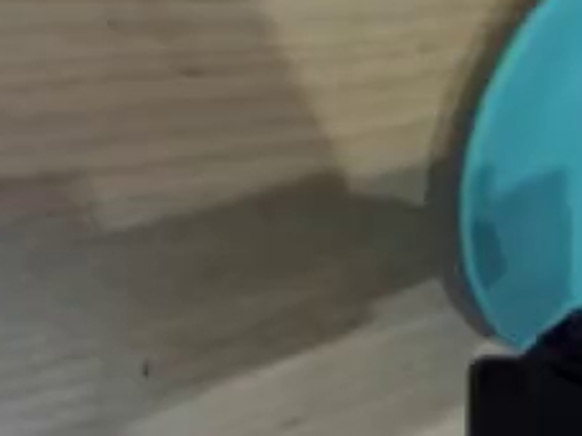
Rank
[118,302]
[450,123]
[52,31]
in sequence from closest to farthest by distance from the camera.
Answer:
1. [52,31]
2. [118,302]
3. [450,123]

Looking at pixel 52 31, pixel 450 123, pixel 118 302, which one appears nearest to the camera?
pixel 52 31

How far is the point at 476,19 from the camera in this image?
20.3 centimetres

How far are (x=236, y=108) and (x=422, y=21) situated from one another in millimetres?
45

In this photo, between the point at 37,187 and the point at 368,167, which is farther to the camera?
the point at 368,167

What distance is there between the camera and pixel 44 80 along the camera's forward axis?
16.7cm

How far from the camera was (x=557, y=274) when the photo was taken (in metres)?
0.233

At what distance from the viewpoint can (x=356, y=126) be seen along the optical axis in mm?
198

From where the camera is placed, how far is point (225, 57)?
18.0 centimetres

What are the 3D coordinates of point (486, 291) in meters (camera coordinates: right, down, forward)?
(0.047, 0.018, 0.219)

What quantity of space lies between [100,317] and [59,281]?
1.1 centimetres

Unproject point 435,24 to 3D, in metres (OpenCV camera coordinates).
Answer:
(0.031, -0.042, 0.199)

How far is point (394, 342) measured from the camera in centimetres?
22.2

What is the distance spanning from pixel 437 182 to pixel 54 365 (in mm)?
90

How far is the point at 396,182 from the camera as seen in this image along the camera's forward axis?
0.207 m

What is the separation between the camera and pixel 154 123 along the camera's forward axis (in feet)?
0.583

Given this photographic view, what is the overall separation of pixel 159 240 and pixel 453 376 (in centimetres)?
9.0

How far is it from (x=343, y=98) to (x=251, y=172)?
25mm

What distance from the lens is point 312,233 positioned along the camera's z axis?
201 mm

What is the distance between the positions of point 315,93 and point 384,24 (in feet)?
0.068

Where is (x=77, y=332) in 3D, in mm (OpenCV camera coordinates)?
(-39, 22, 184)

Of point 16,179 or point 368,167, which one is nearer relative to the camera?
point 16,179
